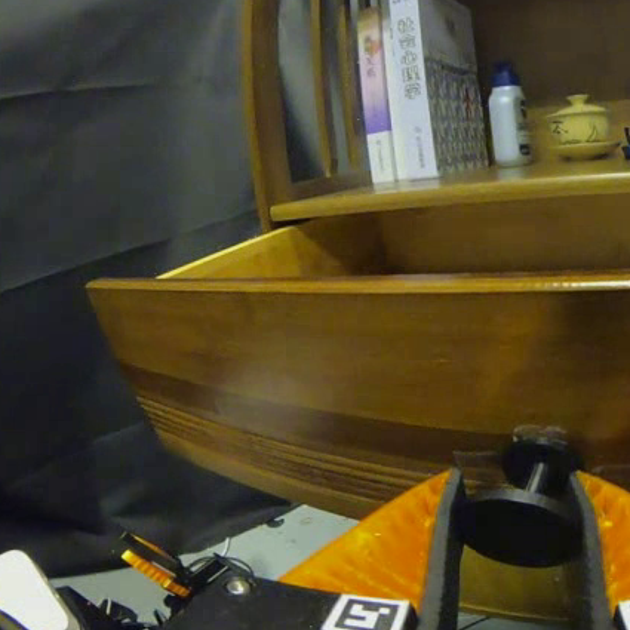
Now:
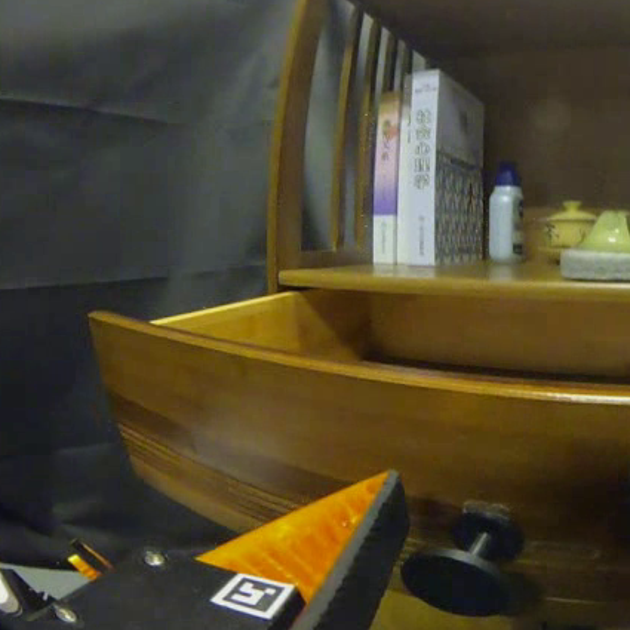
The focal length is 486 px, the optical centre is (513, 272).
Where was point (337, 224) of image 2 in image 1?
[328, 150]
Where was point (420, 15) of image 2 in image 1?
out of view
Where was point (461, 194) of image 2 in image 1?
[457, 100]
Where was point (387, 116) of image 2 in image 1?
[367, 32]
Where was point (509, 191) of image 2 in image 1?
[508, 92]
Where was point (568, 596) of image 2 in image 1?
out of view
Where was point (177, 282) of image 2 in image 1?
[176, 243]
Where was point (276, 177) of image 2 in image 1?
[255, 108]
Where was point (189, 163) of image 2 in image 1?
[172, 121]
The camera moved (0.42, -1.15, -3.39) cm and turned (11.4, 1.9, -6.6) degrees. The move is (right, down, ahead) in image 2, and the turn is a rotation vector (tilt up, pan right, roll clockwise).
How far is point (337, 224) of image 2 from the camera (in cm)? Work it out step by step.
In image 1: (328, 150)
Lens distortion: too large to triangulate
Depth ~ 50.9 cm
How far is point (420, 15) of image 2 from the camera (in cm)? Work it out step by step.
In image 1: out of view, so can't triangulate
Depth ~ 54.8 cm
